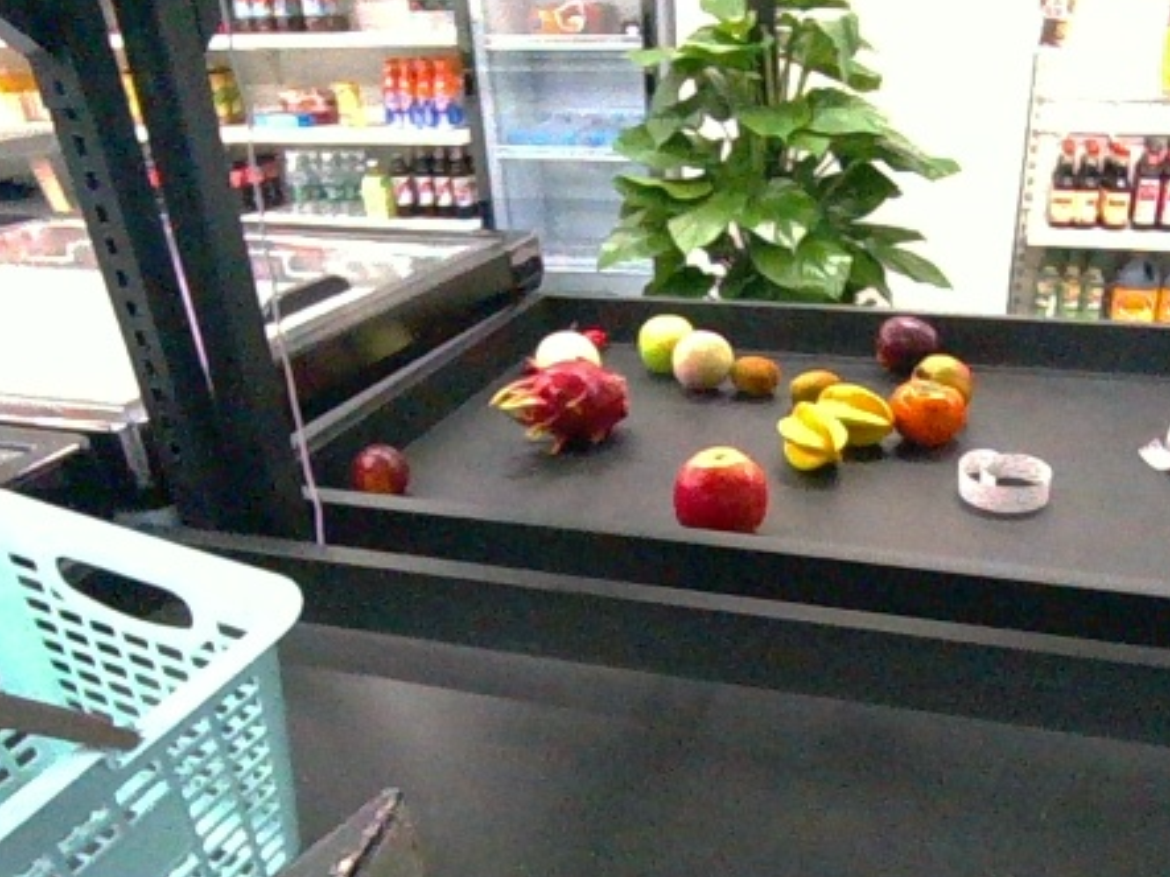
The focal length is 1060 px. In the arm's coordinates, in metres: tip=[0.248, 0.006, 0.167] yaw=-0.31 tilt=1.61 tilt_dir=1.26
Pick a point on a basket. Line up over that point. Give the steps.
Basket: at (62, 865)
Where the gripper would land: below the image
Offset right in the image ≈ -0.273 m
Offset up in the image ≈ 0.221 m
Image right, in the arm's axes = (cos(yaw), sin(yaw)) = (cos(-0.31), sin(-0.31)) = (0.952, -0.305)
Image up, in the arm's axes = (-sin(yaw), cos(yaw)) = (0.305, 0.952)
Move = offset right × image right + offset up × image up = -0.273 × (0.952, -0.305) + 0.221 × (0.305, 0.952) = (-0.192, 0.294) m
New position = tip + move = (0.248, 0.006) + (-0.192, 0.294) = (0.056, 0.300) m
Length of the move = √((-0.192)² + 0.294²) = 0.351 m
Already lined up (within 0.02 m)? 0.351 ≥ 0.02, so no
